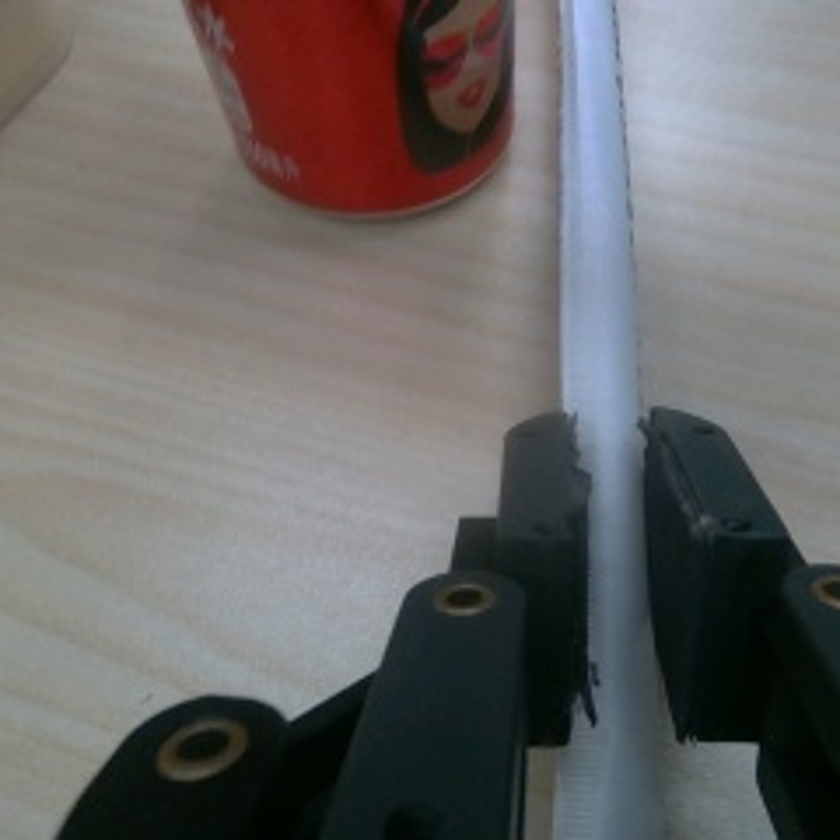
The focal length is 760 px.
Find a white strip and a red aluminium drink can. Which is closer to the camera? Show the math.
White strip: at (607, 796), depth ≈ 8.0 cm
Red aluminium drink can: at (362, 82), depth ≈ 11.9 cm
Depths: 8.0 < 11.9
Closer to the camera: white strip
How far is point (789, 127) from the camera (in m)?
0.167
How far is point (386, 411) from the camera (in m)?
0.129
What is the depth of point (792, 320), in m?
0.141
